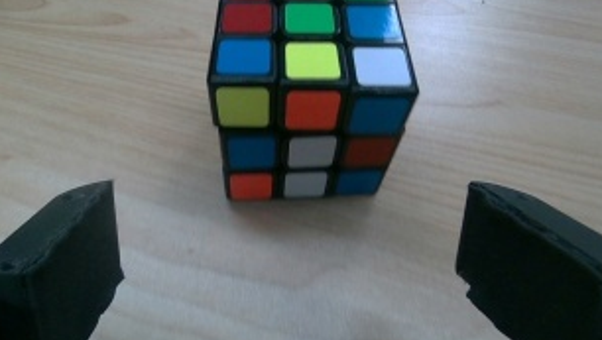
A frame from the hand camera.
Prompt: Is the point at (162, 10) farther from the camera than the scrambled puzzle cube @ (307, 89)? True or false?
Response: true

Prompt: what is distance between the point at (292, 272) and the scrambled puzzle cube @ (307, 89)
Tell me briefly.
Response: roughly 6.3 centimeters

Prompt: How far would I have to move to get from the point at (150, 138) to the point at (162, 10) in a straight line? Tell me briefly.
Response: Close to 8.7 centimeters.

